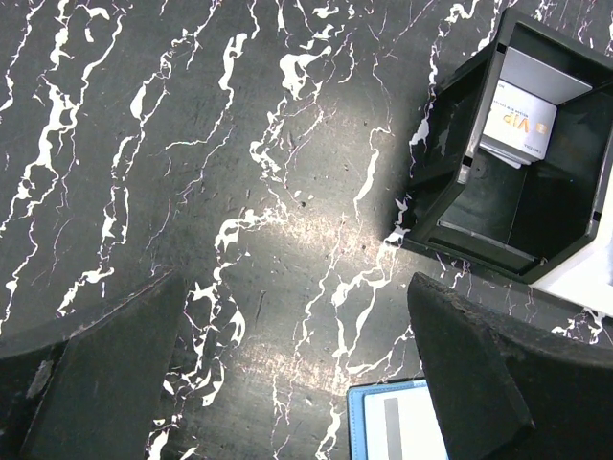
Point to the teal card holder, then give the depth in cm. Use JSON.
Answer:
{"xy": [393, 425], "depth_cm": 31.0}

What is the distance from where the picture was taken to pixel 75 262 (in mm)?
283

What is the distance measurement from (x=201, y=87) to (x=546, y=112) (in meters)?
0.31

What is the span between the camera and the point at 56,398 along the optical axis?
7.1cm

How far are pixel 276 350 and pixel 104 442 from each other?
223 mm

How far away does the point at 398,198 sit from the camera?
33.1 cm

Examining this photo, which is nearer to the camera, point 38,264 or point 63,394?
point 63,394

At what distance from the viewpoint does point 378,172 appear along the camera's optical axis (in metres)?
0.33

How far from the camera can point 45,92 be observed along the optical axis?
28.6 centimetres

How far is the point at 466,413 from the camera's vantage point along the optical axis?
96mm

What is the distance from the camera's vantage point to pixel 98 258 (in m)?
0.29

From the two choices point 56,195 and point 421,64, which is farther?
point 421,64

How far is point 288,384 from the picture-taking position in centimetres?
30.6

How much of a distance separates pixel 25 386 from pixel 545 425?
0.298 feet

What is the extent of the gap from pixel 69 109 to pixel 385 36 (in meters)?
0.27

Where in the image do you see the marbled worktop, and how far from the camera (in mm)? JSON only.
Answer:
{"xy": [192, 144], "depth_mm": 303}

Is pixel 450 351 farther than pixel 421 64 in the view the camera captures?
No

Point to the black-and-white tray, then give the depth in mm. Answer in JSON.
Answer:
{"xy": [436, 158], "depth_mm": 309}

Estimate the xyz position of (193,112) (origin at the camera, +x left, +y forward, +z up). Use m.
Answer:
(0.086, 0.304, 0.098)

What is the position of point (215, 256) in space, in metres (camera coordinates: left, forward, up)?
(0.067, 0.301, -0.019)
